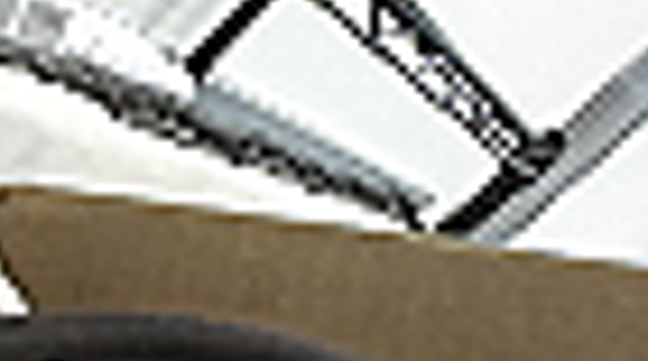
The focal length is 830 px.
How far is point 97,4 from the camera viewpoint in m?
0.816

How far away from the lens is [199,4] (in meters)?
0.890

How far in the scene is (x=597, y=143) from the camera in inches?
83.15

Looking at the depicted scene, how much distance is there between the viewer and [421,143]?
4.753 feet

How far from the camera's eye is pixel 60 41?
65.5cm

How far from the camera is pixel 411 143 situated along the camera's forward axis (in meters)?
1.429
